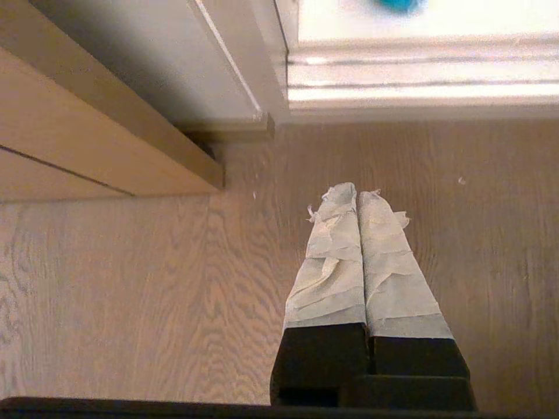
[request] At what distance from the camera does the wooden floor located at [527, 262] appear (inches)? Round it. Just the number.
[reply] 21
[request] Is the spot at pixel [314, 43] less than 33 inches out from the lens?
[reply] Yes.
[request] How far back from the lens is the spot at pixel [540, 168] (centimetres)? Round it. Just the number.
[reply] 56
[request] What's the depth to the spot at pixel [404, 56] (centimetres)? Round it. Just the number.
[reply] 57
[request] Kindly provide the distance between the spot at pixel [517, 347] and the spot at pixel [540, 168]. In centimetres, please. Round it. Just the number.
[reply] 28
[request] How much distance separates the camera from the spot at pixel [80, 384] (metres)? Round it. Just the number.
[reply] 0.64
